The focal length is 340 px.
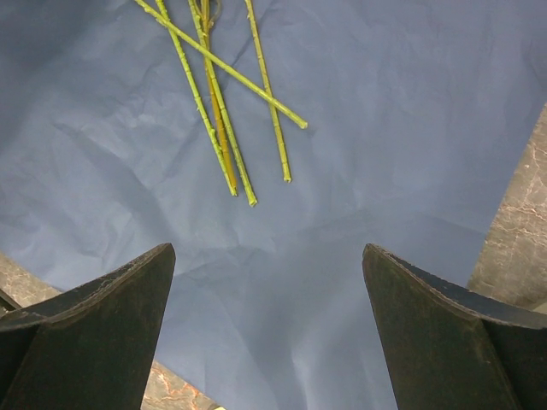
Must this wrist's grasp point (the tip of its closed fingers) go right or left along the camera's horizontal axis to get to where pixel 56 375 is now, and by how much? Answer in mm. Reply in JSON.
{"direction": "left", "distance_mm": 43}

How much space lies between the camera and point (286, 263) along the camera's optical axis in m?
0.287

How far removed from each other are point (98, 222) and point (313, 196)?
19.4 cm

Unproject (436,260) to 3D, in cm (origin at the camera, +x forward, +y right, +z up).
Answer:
(27.6, 13.7, -4.6)

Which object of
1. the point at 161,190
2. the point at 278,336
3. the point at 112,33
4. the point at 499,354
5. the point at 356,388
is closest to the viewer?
the point at 499,354

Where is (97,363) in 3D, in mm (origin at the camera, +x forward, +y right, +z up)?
(84, -44, -40)

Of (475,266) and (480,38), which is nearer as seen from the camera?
(475,266)

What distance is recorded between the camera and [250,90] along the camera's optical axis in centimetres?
31.3

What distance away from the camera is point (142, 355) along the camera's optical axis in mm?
113

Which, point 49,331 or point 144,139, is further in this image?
point 144,139

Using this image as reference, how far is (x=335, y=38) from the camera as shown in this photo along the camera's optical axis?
1.040 feet

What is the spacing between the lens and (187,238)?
0.295 metres

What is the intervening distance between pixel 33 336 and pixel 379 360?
0.250m

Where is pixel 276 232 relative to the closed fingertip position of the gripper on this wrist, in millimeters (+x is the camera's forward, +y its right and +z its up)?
(143, 6, -3)

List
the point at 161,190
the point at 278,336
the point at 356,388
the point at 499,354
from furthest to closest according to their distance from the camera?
the point at 161,190
the point at 278,336
the point at 356,388
the point at 499,354

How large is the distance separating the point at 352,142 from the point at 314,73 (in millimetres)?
75

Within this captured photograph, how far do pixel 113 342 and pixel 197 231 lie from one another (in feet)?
0.673

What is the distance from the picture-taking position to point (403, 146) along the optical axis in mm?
299

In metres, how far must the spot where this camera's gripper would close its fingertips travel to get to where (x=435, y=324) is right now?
0.078

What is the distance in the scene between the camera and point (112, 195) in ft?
0.996

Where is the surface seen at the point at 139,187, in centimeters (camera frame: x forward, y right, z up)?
(30.4, -12.1, 1.7)

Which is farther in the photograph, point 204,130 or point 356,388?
point 204,130

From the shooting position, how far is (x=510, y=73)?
0.304 metres

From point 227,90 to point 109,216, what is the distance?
15.8cm

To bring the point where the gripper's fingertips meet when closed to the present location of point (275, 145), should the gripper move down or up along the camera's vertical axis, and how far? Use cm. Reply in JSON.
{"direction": "up", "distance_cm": 7.6}

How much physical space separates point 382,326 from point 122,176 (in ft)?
0.868

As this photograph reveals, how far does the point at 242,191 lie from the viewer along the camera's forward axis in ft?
0.984
